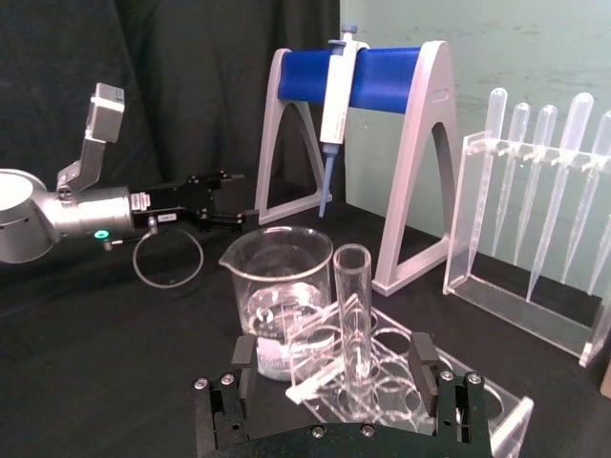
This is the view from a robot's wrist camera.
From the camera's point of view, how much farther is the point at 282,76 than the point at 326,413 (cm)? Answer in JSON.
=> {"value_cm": 26.9}
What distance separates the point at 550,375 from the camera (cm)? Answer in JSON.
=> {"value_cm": 33.9}
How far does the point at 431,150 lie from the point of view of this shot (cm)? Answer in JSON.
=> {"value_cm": 86.2}
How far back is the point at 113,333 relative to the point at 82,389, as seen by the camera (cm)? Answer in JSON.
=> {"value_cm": 6.8}
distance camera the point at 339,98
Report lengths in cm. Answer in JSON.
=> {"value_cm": 45.3}
